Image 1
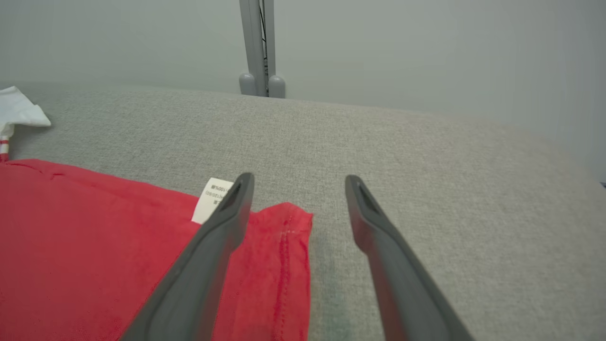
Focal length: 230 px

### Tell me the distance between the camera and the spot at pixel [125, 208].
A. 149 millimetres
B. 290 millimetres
A. 149 millimetres

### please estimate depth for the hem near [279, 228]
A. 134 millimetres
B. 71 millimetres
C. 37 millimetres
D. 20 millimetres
A. 134 millimetres

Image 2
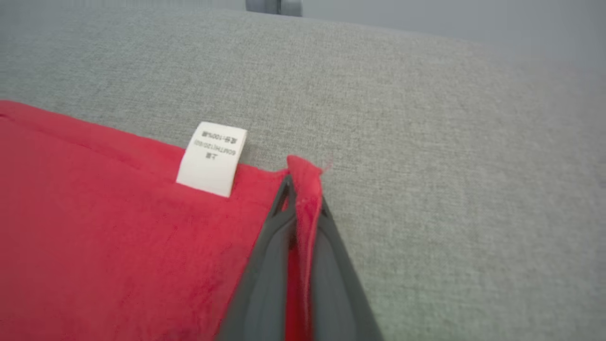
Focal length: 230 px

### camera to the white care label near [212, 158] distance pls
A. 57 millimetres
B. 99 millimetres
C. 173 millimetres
B. 99 millimetres

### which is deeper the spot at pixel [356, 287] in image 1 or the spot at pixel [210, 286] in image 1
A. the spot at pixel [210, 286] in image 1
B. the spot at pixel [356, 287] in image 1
B. the spot at pixel [356, 287] in image 1

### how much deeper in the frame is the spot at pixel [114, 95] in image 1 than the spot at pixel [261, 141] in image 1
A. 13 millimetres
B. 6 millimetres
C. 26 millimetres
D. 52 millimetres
D. 52 millimetres

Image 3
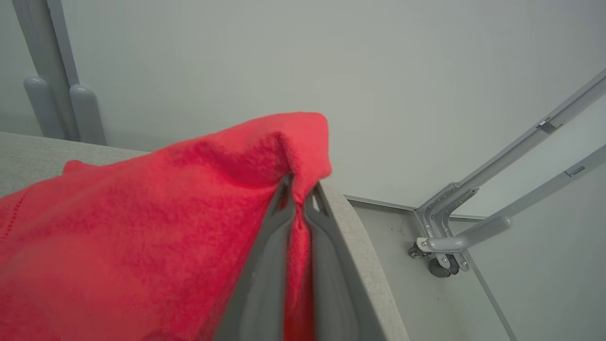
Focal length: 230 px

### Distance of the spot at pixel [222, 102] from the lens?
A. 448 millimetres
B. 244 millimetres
A. 448 millimetres

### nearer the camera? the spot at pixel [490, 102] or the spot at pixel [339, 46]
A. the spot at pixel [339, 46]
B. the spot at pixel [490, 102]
A. the spot at pixel [339, 46]

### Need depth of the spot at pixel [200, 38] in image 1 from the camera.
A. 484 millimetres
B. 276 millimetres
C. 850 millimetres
A. 484 millimetres

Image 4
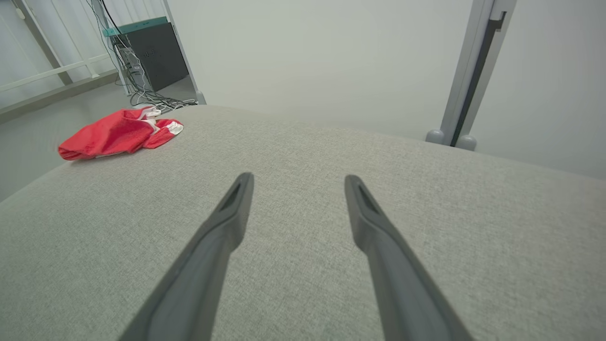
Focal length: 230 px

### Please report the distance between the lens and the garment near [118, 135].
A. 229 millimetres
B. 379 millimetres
B. 379 millimetres

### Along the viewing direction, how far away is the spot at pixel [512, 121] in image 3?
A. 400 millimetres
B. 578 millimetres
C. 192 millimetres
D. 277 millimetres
B. 578 millimetres

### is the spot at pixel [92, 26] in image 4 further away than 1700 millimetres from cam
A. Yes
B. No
A. Yes

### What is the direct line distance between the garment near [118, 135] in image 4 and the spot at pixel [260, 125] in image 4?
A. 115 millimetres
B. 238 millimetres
B. 238 millimetres

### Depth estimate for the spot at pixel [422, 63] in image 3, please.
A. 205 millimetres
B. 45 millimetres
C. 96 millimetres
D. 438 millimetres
D. 438 millimetres

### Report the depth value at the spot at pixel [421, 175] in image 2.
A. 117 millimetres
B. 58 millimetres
A. 117 millimetres

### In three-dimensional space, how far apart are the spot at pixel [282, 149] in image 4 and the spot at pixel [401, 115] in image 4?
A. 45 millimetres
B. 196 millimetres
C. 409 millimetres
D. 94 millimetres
C. 409 millimetres

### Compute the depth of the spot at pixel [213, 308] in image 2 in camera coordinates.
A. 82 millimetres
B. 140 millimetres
A. 82 millimetres

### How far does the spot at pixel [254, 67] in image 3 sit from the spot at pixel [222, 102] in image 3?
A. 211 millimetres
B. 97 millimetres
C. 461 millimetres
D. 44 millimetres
B. 97 millimetres

